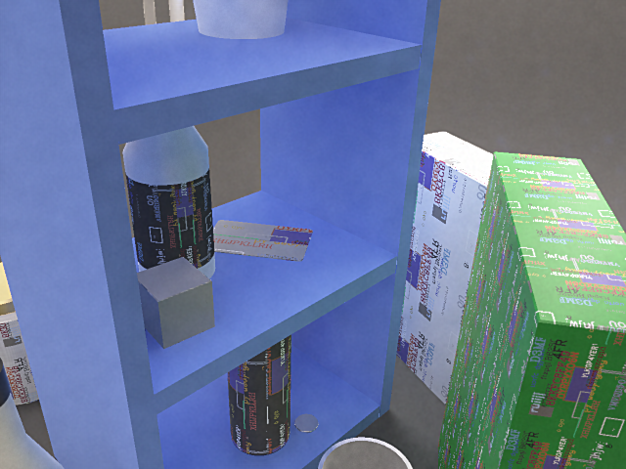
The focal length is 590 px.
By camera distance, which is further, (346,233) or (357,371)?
(357,371)

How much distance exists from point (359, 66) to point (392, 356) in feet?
0.938

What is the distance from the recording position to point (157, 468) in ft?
1.198

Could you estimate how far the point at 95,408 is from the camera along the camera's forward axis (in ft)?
1.237

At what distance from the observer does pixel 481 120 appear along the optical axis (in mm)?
1400

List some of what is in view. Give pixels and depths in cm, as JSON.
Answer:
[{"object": "bottle", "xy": [171, 199], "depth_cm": 39.6}, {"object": "block", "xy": [175, 301], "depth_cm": 36.4}, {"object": "coin", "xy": [306, 423], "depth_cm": 54.1}, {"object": "card", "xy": [261, 240], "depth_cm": 49.7}]

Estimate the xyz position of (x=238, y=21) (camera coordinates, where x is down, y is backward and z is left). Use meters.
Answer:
(-0.143, -0.393, 0.050)

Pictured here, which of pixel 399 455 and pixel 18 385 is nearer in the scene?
pixel 399 455

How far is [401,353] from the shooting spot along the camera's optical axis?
0.644 meters

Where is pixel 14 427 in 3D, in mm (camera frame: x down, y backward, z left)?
(99, -302, 153)

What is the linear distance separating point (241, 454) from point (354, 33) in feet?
1.181

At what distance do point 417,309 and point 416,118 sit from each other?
0.236m

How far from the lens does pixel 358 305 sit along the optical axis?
54.0 centimetres

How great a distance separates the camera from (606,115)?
57.60 inches

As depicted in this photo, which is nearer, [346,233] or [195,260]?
[195,260]

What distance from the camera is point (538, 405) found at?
257 mm

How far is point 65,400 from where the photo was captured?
427 millimetres

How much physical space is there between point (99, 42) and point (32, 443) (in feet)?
0.721
